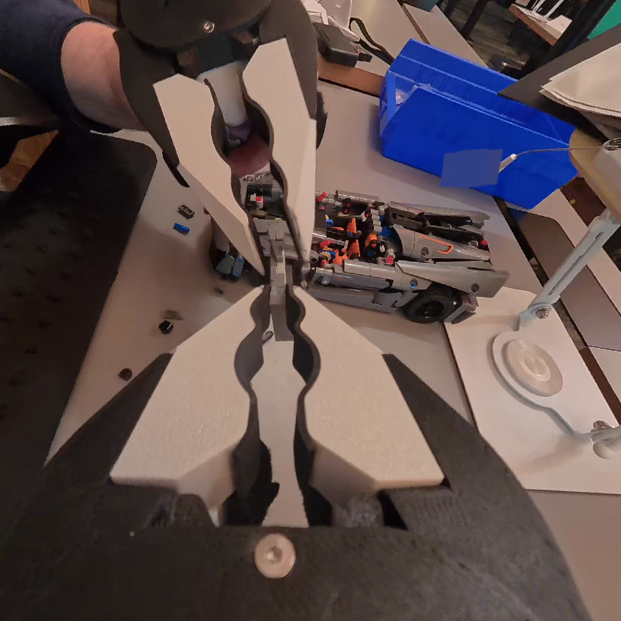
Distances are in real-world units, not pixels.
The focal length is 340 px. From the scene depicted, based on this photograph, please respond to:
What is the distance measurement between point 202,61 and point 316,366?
16.8 cm

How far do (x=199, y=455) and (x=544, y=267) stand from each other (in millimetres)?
564

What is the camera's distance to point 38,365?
202mm

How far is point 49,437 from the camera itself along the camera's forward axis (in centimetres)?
19.1

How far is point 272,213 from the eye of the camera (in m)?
0.327

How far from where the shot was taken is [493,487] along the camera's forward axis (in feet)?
0.213

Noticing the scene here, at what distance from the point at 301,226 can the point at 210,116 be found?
0.219 feet

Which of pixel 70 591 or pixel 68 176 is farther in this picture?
pixel 68 176

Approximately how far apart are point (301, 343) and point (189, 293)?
0.220 meters

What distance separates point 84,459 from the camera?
61 mm

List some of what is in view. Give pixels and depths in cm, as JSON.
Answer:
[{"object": "partly built grey lego car", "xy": [404, 262], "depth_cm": 32.5}, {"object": "white stand", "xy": [530, 376], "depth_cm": 35.3}, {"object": "blue bin", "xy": [465, 126], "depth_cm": 49.9}]

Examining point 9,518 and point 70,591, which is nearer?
point 70,591

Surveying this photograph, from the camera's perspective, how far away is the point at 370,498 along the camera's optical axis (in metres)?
0.061

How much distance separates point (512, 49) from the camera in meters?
3.926

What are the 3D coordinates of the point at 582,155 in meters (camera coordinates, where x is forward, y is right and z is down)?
(0.312, 0.223, -0.128)

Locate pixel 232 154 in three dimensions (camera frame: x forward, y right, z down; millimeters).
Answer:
(216, -52, -99)

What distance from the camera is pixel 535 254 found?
0.522m
